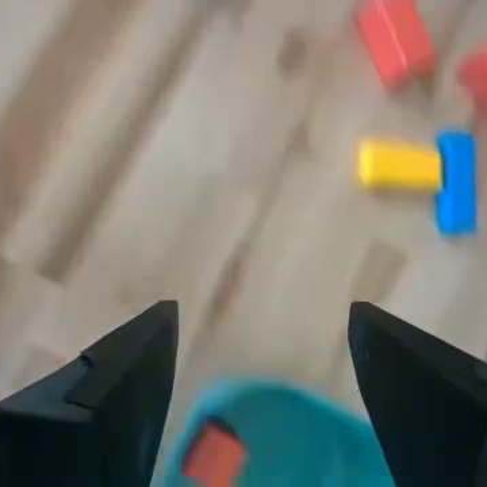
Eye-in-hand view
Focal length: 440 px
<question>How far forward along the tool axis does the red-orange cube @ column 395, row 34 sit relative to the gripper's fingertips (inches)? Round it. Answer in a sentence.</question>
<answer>Counting only the direction the gripper points, the red-orange cube @ column 395, row 34 is ahead of the jaw tips by 10 in.</answer>
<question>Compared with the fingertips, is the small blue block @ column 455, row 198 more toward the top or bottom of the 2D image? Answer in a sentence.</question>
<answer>The small blue block @ column 455, row 198 is nearer the top of the 2D image than the fingertips.</answer>
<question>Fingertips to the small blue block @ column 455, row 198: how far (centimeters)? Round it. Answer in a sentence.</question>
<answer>The small blue block @ column 455, row 198 sits 28 cm from the gripper's fingertips.</answer>
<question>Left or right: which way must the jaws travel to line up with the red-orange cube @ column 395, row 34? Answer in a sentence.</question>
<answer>From the hand's current position, the red-orange cube @ column 395, row 34 is to the right.</answer>
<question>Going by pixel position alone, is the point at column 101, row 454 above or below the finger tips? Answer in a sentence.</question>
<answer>In the frame, the point at column 101, row 454 is below the finger tips.</answer>
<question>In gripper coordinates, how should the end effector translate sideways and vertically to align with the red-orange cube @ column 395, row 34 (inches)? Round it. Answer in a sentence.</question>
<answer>It's 4 in right and 4 in up in the gripper's frame.</answer>
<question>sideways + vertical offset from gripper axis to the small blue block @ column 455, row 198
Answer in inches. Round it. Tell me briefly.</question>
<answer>Move 6 in right and 1 in down.</answer>
